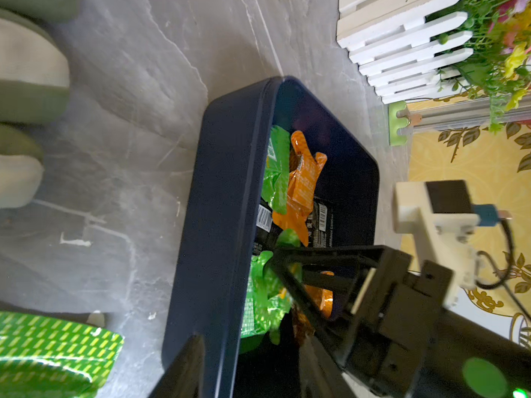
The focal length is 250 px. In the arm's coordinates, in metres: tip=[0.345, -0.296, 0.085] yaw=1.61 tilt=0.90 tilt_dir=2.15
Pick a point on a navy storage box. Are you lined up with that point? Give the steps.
Navy storage box: pixel (205, 301)
Going straight down, the gripper lands at: (150, 293)
Error right in the picture ~ 0.015 m
Error up in the picture ~ 0.000 m
Picture right, in the arm's axes = (cos(yaw), sin(yaw)) = (cos(1.61), sin(1.61)) = (-0.039, 0.999)
Picture up, in the arm's axes = (-sin(yaw), cos(yaw)) = (-0.999, -0.039)
Move = error right * picture right + error up * picture up = 0.015 * (-0.039, 0.999) + 0.000 * (-0.999, -0.039) = (-0.001, 0.015) m
Goal = tip + move = (0.345, -0.296) + (-0.001, 0.015) = (0.344, -0.281) m
Distance to move = sqrt((-0.001)**2 + 0.015**2) = 0.015 m
Lined up (within 0.02 m)? 0.015 < 0.02, so yes
